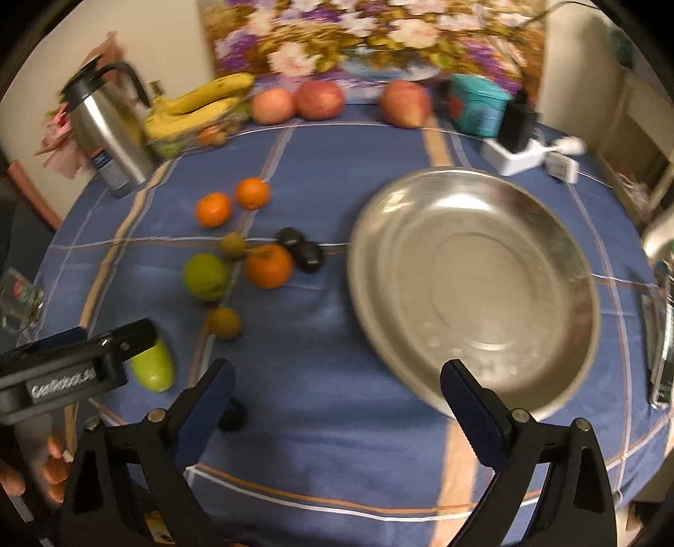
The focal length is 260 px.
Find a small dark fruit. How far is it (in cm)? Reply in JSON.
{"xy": [307, 255], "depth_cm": 20.3}
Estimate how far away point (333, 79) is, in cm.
32.7
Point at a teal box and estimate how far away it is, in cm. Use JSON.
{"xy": [478, 101], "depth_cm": 24.7}
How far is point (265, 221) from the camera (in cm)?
24.7
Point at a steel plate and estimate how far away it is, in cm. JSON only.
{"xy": [462, 266], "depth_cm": 20.6}
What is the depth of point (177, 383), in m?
0.180
